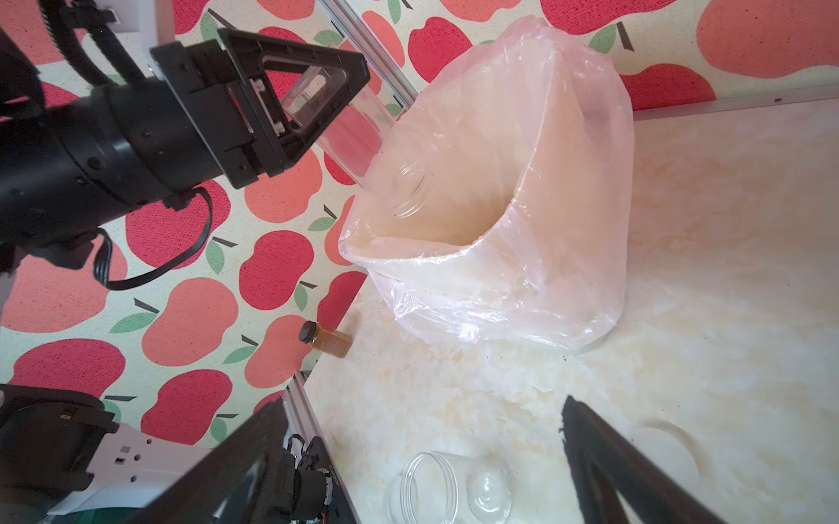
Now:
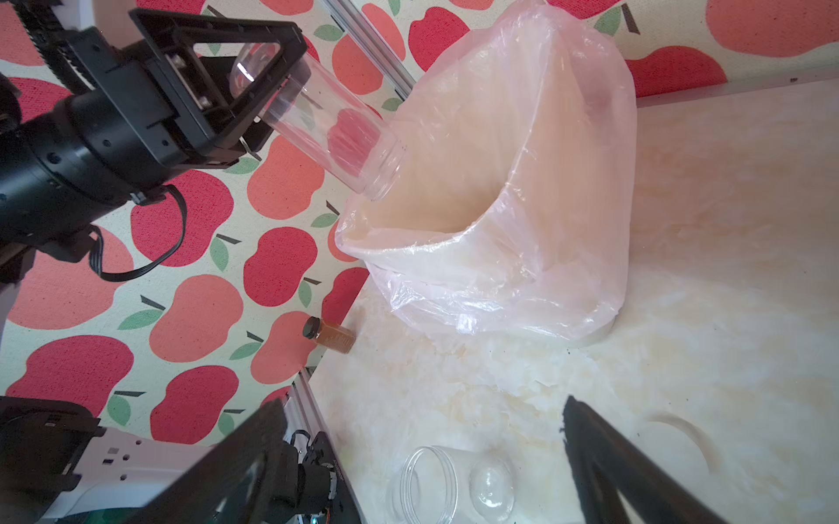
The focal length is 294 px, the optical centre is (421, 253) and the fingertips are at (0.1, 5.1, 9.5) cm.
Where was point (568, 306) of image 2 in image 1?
[569, 318]
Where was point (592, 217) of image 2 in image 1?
[592, 232]
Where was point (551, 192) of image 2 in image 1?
[554, 208]
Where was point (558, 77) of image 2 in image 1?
[561, 98]
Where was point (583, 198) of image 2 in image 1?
[583, 214]
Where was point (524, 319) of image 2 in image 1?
[525, 328]
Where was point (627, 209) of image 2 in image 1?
[624, 224]
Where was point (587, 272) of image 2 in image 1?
[587, 284]
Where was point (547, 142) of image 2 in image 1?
[551, 160]
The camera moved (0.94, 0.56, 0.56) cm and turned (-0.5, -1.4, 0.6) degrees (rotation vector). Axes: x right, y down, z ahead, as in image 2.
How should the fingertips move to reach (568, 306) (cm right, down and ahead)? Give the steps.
In image 1: (569, 318)
Lens distortion: small
Without the rotation = (569, 318) rotated by (0.5, 1.4, -0.6) degrees = (578, 315)
Shift in x = 578 - 568 = 10 px
Pixels from centre = 578 - 421 = 157 px
Depth = (focal length * move right - pixels from centre * move ahead) / shift = (294 * 0.94 - 157 * 0.56) / 10 = (276.36 - 87.92) / 10 = 188.44 / 10 = 18.8 cm
Right of the camera ≈ 9.4 cm
Down from the camera ≈ 3.2 cm
Offset = (right, down, depth) - fingertips = (9.4, 3.2, 18.8) - (0.1, 5.1, 9.5) = (9.3, -1.9, 9.3) cm
Would closing now pinch that exact spot? no
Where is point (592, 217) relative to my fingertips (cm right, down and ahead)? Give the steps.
In image 1: (592, 232)
Lens distortion: small, but non-square pixels can throw off triangulation
Depth by eye ≈ 19.4 cm
Right of the camera ≈ 11.3 cm
Down from the camera ≈ -2.2 cm
Offset = (right, down, depth) - fingertips = (11.3, -2.2, 19.4) - (0.1, 5.1, 9.5) = (11.2, -7.3, 9.9) cm
Would closing now pinch that exact spot? no
